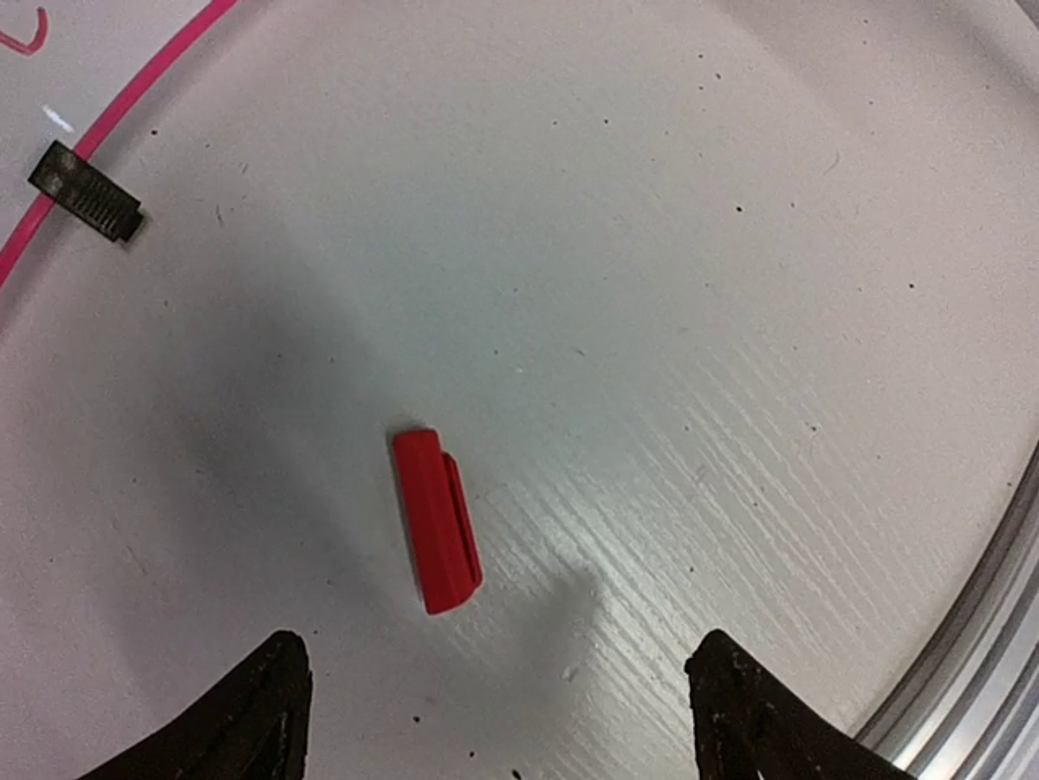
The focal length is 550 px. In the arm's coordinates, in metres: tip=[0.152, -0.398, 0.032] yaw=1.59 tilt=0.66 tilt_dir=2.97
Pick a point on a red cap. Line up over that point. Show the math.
Red cap: pixel (435, 520)
Spot straight below the gripper: (487, 621)
Gap right in the image: about -0.013 m
Gap up in the image: about 0.025 m
Image right, in the arm's axes = (cos(yaw), sin(yaw)) = (cos(1.59), sin(1.59)) = (-0.019, 1.000)
Image up, in the arm's axes = (-sin(yaw), cos(yaw)) = (-1.000, -0.019)
Move = gap right * image right + gap up * image up = -0.013 * (-0.019, 1.000) + 0.025 * (-1.000, -0.019) = (-0.025, -0.013) m
New position = tip + move = (0.152, -0.398) + (-0.025, -0.013) = (0.127, -0.411) m
Length of the move = sqrt((-0.025)^2 + (-0.013)^2) = 0.028 m
Lined up before moving (within 0.02 m)? 0.028 >= 0.02, so no
